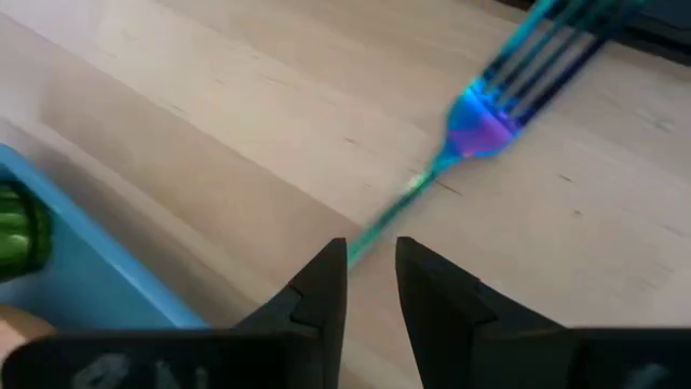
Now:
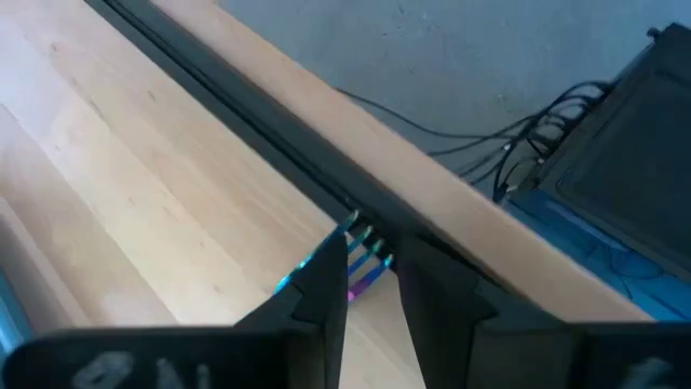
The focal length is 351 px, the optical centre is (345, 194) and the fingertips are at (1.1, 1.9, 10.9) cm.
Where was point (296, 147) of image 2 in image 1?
out of view
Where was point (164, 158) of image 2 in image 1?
[251, 19]
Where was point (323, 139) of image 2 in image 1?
out of view
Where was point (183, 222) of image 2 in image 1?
[295, 84]
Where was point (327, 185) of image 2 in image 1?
out of view
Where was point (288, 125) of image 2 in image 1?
out of view
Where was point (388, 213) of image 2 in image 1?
out of view
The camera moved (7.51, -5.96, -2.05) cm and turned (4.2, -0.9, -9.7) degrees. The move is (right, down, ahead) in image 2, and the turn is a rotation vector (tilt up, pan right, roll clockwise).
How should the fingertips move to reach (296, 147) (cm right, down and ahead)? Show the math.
In image 1: out of view, so can't triangulate
Estimated depth: about 14.9 cm
Right of the camera = (x - centre x) * depth / focal length = (296 - 345) * 14.9 / 351 = -2.1 cm
Down from the camera = (y - centre y) * depth / focal length = (147 - 194) * 14.9 / 351 = -2.0 cm
From the fingertips = (right, down, depth) - fingertips = (-2.1, -2.0, 14.9) - (1.1, 1.9, 10.9) = (-3.2, -3.9, 4.0) cm
Between the fingers? no
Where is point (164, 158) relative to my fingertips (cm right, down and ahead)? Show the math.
In image 1: (251, 19)
Lens distortion: small
Corrected for the turn = (251, 19) rotated by (-4.2, 0.9, 9.7) degrees = (287, 38)
Shift in x = 287 - 164 = 123 px
Pixels from centre = 287 - 345 = -58 px
Depth = (focal length * move right - pixels from centre * move ahead) / shift = (351 * 7.51 - (-58) * (-2.05)) / 123 = (2636.01 - 118.9) / 123 = 2517.11 / 123 = 20.5 cm
Right of the camera = (x - centre x) * depth / focal length = (164 - 345) * 20.5 / 351 = -10.6 cm
Down from the camera = (y - centre y) * depth / focal length = (158 - 194) * 20.5 / 351 = -2.1 cm
From the fingertips = (right, down, depth) - fingertips = (-10.6, -2.1, 20.5) - (1.1, 1.9, 10.9) = (-11.7, -4.0, 9.6) cm
Between the fingers? no
